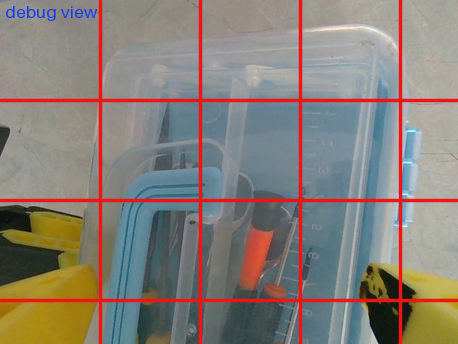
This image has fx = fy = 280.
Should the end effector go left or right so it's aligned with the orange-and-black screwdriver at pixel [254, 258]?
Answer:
Right
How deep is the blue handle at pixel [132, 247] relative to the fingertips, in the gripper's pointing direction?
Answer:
~0.035 m
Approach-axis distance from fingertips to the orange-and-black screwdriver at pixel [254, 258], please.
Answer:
~0.036 m
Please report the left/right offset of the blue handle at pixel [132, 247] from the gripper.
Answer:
0.046 m to the left
